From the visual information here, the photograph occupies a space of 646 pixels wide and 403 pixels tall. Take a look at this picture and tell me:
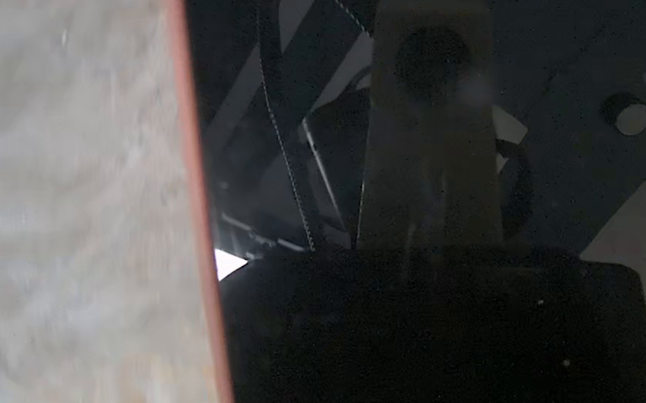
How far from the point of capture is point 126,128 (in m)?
0.26

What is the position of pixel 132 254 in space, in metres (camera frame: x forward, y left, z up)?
(0.258, 0.081, -0.023)

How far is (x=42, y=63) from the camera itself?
28.2 centimetres

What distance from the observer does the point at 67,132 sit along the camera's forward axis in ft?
0.90

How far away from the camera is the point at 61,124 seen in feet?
0.91

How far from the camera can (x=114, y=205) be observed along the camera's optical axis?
0.864 ft

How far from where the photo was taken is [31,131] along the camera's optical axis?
28.3 cm

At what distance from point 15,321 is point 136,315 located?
2.54 inches

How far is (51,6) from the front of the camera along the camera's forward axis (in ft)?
0.92

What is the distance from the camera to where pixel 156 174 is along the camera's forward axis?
0.838ft

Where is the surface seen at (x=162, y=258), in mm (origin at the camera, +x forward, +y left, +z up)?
(252, 67, -24)

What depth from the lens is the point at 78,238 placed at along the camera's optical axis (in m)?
0.27

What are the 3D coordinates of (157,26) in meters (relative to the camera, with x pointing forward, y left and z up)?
(0.259, 0.070, 0.074)
